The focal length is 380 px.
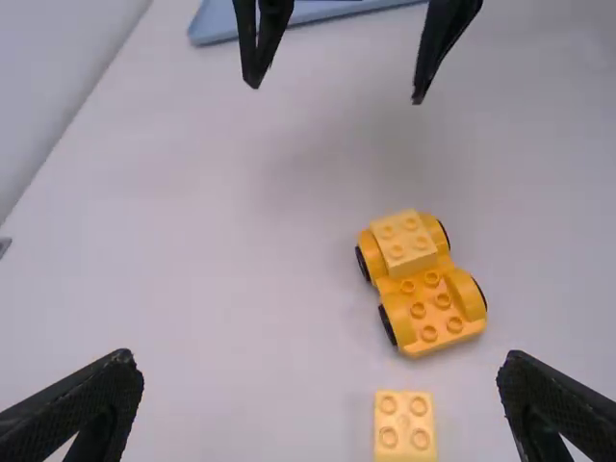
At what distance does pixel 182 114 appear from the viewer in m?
0.459

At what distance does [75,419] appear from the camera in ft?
0.231

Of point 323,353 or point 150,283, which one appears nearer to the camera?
point 323,353

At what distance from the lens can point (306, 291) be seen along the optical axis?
0.279 metres

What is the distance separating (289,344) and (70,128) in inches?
18.16

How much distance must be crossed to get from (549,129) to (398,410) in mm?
258

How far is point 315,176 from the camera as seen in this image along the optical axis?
343mm

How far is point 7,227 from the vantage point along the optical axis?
1.371ft

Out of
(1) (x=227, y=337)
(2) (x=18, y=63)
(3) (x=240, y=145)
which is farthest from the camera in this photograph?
(2) (x=18, y=63)

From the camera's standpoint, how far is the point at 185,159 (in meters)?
0.406

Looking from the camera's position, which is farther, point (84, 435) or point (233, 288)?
point (233, 288)

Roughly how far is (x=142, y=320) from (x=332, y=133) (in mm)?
240

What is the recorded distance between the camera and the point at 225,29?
532 millimetres

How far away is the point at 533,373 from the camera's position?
0.265 ft

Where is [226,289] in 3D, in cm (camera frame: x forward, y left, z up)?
(29.7, 7.1, -4.3)

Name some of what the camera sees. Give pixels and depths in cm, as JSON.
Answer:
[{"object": "loose block", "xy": [405, 425], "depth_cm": 19.7}]

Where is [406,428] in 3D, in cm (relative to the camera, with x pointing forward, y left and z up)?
(19.6, -4.7, -10.2)

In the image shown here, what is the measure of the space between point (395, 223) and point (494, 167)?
0.115 meters
